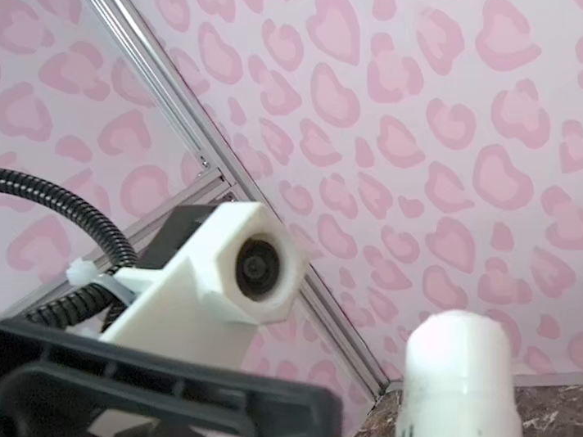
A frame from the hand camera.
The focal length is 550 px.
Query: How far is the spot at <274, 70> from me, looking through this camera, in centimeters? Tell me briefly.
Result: In camera coordinates, the spot at <274, 70> has a depth of 72.6 centimetres.
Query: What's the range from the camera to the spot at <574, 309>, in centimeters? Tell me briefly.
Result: The spot at <574, 309> sits 56.6 centimetres from the camera.
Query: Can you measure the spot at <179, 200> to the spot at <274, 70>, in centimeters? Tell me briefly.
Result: The distance of the spot at <179, 200> from the spot at <274, 70> is about 21.4 centimetres.
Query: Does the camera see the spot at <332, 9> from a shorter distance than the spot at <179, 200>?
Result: yes
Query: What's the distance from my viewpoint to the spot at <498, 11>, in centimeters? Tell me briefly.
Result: The distance from the camera to the spot at <498, 11> is 48.1 centimetres.
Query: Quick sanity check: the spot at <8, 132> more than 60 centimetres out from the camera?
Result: yes
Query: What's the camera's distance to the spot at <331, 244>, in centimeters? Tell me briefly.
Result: The spot at <331, 244> has a depth from the camera of 82.7 centimetres.
